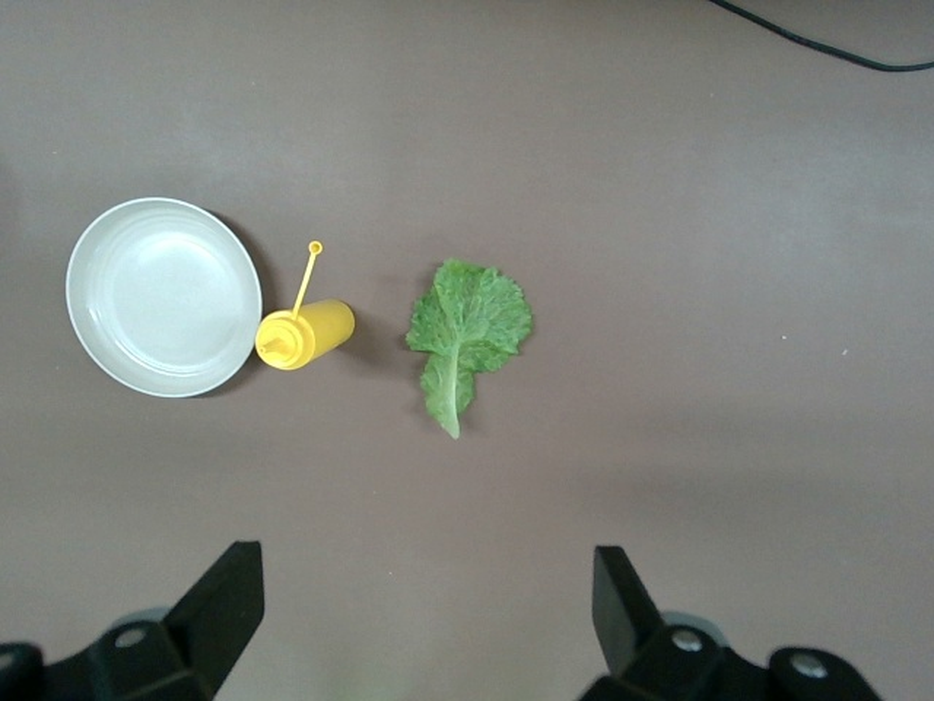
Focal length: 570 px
### Of the yellow squeeze bottle and the leaf, which is a longer way from the camera?
a. the leaf
b. the yellow squeeze bottle
a

### Is the plate's width bigger than 5 inches?
a. No
b. Yes
b

